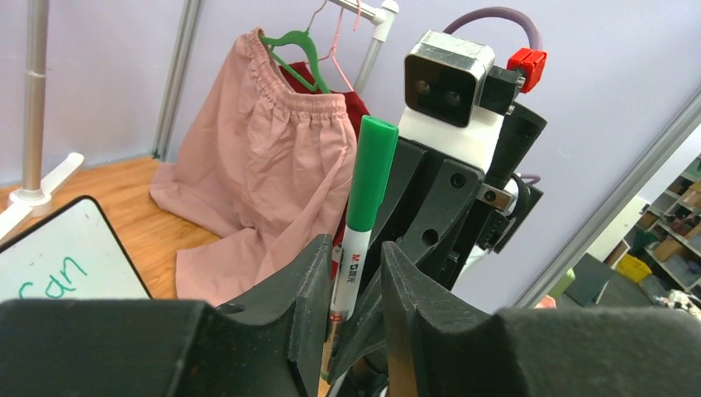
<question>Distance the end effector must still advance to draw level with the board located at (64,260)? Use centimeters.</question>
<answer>12.4 cm</answer>
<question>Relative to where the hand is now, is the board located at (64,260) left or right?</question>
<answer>left</answer>
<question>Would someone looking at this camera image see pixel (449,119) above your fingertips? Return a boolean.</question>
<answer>true</answer>
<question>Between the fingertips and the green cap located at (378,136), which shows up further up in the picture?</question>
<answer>the green cap located at (378,136)</answer>
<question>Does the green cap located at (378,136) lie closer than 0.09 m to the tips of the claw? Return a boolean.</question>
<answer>true</answer>
